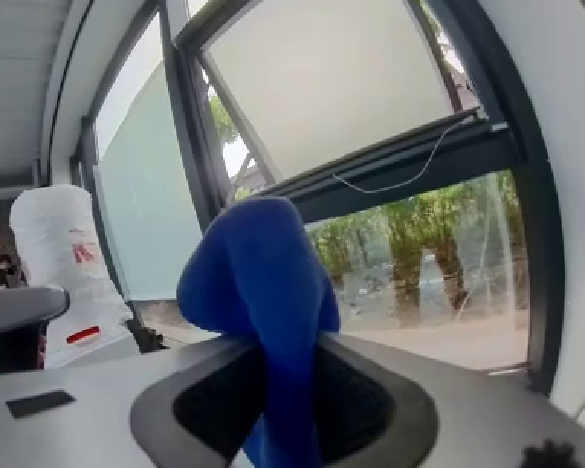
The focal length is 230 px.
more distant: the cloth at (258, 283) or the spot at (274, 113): spot at (274, 113)
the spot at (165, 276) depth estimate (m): 1.314
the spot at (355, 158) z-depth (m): 0.502
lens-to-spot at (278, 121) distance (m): 0.823
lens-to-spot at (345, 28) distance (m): 0.578
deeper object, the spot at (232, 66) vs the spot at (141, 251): spot at (141, 251)
